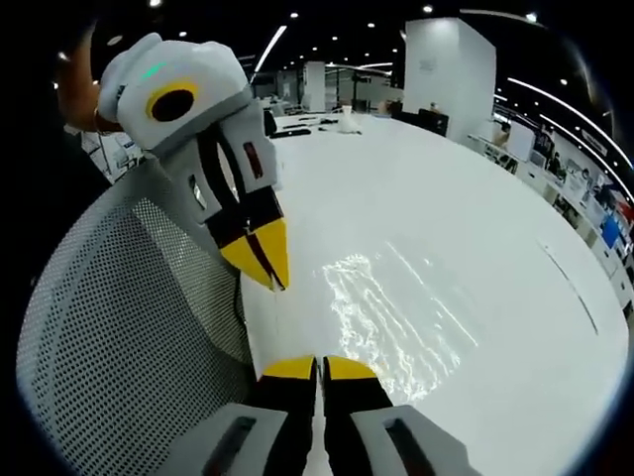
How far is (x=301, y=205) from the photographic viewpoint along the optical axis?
0.33 meters

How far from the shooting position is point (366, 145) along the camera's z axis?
2.046 ft

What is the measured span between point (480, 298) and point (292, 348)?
8.86 inches

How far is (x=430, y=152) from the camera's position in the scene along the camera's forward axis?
64.5cm

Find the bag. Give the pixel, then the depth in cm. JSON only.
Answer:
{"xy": [396, 312], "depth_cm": 19.2}

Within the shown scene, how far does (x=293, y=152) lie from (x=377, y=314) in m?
0.52

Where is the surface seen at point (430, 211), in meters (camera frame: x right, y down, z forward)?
(0.199, -0.072, 0.327)

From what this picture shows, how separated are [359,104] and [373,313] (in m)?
6.30

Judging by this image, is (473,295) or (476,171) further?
(476,171)

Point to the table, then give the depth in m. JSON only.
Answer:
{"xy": [475, 198], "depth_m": 0.386}

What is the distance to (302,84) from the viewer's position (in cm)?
450.2

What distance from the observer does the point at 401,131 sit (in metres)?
0.92

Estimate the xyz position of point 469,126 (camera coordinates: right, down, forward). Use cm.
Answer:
(177.9, -148.7, 164.0)

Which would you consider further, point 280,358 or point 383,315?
point 383,315

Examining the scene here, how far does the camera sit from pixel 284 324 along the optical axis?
0.18 metres

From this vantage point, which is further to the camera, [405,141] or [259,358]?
[405,141]

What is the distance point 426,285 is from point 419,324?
54 millimetres

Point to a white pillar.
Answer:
[451,69]

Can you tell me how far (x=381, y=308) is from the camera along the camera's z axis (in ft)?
0.64

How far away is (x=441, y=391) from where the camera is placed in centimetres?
12.9
